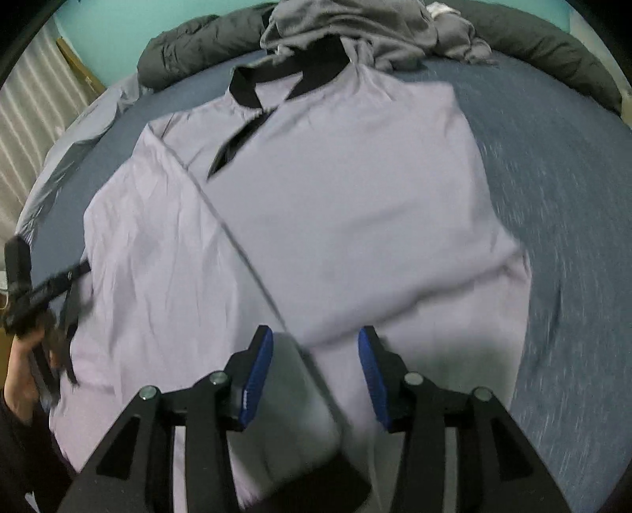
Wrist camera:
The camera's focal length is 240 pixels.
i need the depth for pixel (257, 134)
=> 8.7 in, roughly.
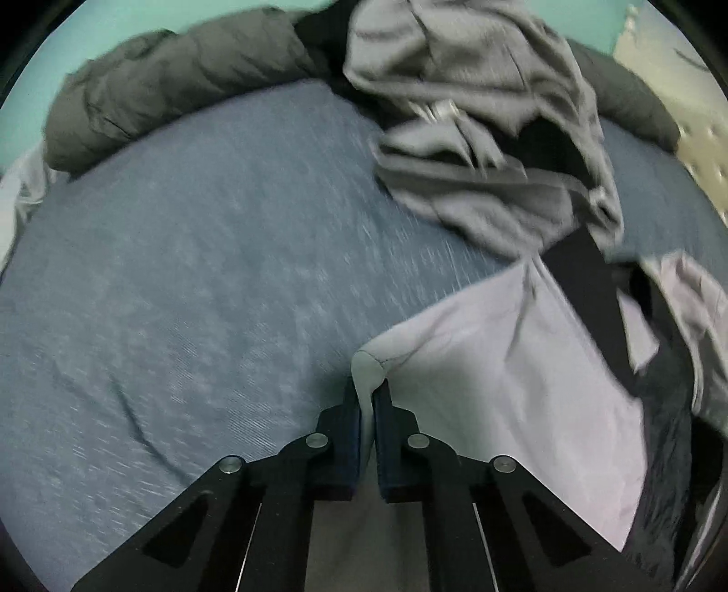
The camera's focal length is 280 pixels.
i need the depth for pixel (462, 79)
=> 7.6 in, roughly.
